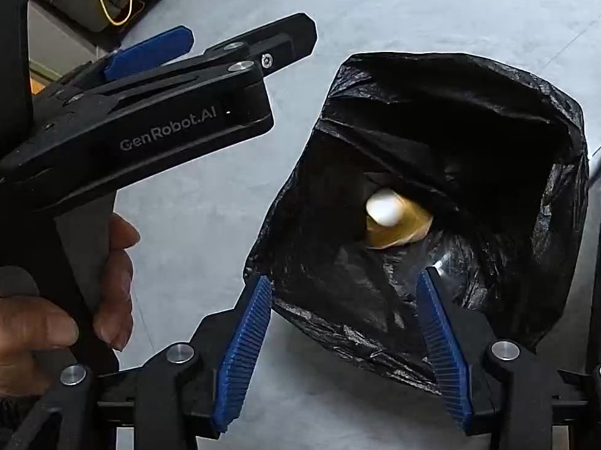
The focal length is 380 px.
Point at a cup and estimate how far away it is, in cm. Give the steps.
Pixel: (396, 219)
Opposite edges: (365, 220), (431, 220)
Apparent size = 431 - 365 = 66 px
Physical size ≈ 9.5 cm
Distance = focal length * physical size / apparent size = 380 * 9.5 / 66 = 54.7 cm
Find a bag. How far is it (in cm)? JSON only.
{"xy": [467, 118], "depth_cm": 44.8}
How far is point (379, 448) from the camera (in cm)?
46.1
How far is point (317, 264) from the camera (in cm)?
48.8
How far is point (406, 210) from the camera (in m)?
0.525
